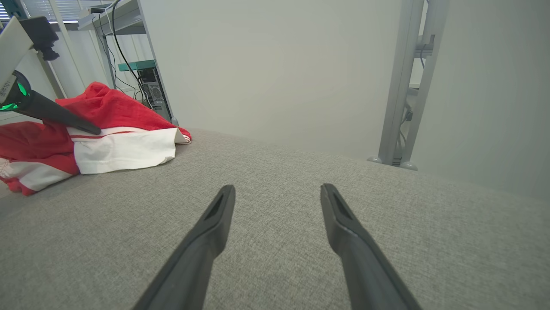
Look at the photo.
[INFO] the metal frame post seen at [404, 85] observed depth (cm): 43.0
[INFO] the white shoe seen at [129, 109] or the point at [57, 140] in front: no white shoe visible
